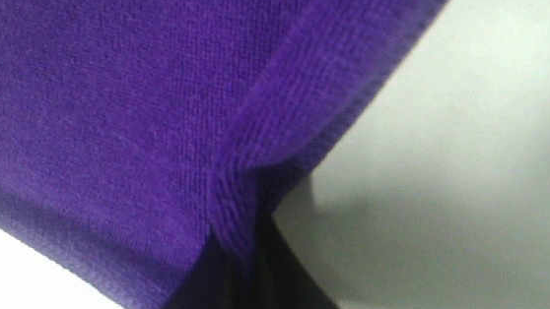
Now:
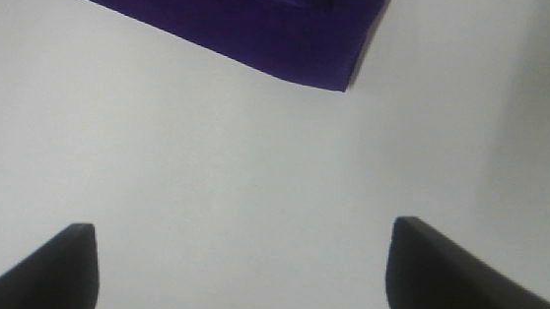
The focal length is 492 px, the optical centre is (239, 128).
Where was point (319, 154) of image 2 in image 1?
out of view
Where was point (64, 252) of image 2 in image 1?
on the gripper
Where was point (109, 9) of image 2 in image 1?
out of view
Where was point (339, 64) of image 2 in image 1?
out of view
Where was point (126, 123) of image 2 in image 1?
out of view
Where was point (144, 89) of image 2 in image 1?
out of view
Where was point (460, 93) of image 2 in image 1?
out of view
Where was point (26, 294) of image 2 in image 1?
on the gripper
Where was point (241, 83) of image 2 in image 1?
out of view
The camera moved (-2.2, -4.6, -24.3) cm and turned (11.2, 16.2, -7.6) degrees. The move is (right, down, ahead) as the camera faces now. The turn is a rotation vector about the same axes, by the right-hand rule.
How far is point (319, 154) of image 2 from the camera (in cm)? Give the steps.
In image 1: out of view, so can't triangulate
Estimated depth ≈ 33.4 cm
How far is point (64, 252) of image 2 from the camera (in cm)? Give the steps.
In image 1: it moves with the camera, so can't triangulate
Estimated depth ≈ 10.0 cm
